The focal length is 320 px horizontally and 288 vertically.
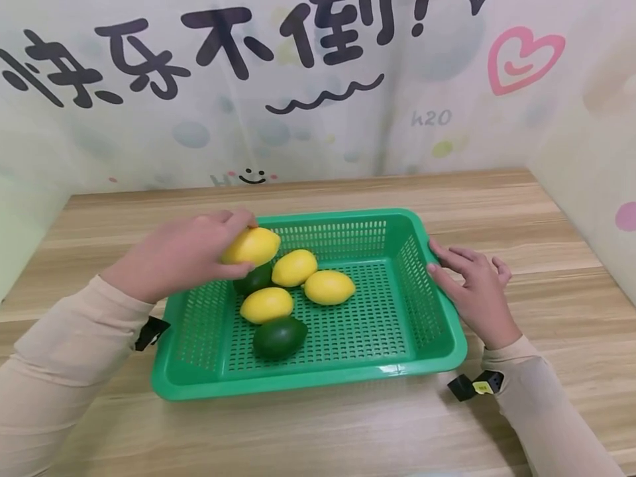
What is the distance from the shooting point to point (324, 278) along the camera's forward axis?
1.585 feet

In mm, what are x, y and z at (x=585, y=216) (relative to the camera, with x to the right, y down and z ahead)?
(499, -45, 548)

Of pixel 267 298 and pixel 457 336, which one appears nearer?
pixel 457 336

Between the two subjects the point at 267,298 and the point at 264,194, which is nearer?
the point at 267,298

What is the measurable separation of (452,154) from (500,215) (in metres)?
0.177

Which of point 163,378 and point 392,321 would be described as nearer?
point 163,378

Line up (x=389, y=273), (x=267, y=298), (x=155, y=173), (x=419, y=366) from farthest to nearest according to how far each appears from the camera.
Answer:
(x=155, y=173)
(x=389, y=273)
(x=267, y=298)
(x=419, y=366)

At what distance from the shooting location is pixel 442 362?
337mm

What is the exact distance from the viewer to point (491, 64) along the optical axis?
0.513m

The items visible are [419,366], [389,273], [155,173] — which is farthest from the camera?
[155,173]

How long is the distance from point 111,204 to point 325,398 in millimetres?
580

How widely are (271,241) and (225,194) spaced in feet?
1.078

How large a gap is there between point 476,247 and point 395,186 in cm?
23.0

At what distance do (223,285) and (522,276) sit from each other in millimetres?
499

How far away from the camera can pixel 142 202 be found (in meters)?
0.673

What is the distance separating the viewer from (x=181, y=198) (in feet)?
2.245

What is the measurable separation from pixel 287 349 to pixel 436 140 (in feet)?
1.721

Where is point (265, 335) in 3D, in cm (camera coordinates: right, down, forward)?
(-6.8, 14.3, 42.7)

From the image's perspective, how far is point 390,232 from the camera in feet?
1.666

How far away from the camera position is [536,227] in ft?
1.929

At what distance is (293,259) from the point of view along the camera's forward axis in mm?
503

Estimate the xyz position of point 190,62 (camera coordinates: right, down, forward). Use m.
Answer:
(-0.184, -0.283, 0.480)

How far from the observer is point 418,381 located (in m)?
0.425
